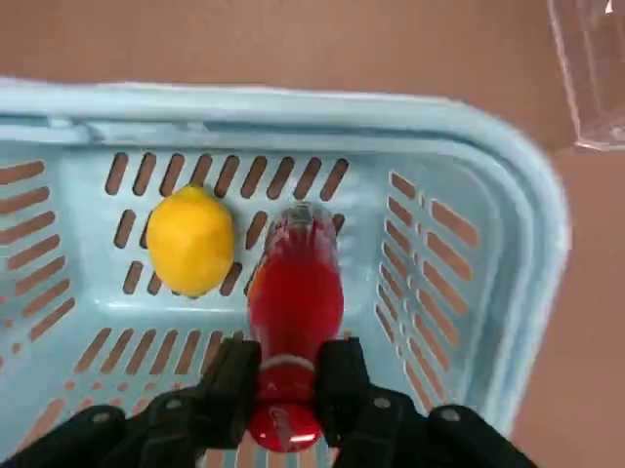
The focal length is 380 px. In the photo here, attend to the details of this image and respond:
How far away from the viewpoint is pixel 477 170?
0.14 m

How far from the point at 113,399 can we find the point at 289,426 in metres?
0.21

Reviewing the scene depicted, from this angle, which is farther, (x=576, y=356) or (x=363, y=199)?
(x=576, y=356)

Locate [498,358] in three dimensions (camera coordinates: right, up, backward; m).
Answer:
(0.081, -0.053, -0.166)

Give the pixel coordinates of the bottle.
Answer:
[293,292]

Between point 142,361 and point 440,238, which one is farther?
point 142,361

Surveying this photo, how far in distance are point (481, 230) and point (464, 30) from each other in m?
0.18

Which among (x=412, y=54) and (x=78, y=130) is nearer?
(x=78, y=130)

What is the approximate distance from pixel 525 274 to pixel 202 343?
0.26m

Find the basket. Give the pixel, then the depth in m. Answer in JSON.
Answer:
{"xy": [508, 244], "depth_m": 0.154}

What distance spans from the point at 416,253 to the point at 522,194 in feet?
0.38

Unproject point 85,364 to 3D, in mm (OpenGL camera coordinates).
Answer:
(-178, -98, -290)

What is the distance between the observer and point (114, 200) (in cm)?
30.8

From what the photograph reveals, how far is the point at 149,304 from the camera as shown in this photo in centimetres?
34.5

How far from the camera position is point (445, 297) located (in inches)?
8.24

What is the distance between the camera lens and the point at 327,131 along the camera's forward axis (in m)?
0.12

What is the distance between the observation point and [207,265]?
0.903ft

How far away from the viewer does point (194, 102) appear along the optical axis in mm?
118

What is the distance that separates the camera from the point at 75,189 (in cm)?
29.9
